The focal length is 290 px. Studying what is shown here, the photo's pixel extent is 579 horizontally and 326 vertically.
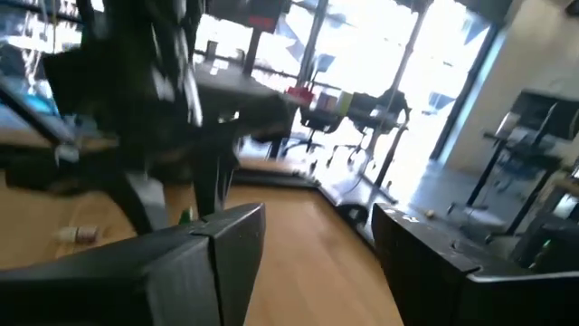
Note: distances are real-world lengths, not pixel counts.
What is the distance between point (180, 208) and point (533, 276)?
21.66 inches

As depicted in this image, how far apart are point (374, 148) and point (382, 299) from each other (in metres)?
3.65

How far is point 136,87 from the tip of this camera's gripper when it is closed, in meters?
0.12

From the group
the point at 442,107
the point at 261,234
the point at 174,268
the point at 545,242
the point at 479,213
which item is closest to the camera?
the point at 174,268

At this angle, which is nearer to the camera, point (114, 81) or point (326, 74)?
point (114, 81)

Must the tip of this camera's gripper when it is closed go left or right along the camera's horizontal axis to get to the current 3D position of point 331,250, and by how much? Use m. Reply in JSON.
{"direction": "right", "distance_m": 0.057}

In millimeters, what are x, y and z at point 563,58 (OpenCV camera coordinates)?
(3755, -1464, 4085)

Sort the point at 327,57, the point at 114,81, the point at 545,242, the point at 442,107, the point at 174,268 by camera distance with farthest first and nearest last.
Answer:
the point at 442,107, the point at 327,57, the point at 545,242, the point at 114,81, the point at 174,268

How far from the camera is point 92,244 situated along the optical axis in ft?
1.31

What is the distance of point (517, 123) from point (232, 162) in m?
3.31

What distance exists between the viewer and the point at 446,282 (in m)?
0.06

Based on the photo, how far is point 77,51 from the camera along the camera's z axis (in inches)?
5.70

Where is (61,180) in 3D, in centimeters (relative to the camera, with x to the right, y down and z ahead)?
(-15.0, 1.1, 18.5)

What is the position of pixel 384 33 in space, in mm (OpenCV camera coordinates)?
(1171, -1716, 3868)

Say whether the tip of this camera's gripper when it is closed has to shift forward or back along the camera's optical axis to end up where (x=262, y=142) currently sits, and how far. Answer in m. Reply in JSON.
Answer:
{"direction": "forward", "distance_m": 0.124}

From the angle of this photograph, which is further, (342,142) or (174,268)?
(342,142)

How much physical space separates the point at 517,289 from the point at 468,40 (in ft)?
17.21

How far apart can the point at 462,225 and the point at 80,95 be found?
3.44 metres

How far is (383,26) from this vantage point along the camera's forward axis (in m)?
3.83

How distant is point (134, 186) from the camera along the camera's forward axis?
0.19m

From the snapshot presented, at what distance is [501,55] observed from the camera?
166.06 inches

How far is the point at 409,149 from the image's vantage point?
186.29 inches

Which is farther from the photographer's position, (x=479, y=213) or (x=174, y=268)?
(x=479, y=213)

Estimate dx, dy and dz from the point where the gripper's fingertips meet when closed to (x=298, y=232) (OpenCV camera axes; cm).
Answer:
(-0.6, 11.7, 46.3)

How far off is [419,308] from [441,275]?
0.02 metres

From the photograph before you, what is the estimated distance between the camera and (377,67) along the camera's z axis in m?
4.03

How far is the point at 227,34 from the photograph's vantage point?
2791 millimetres
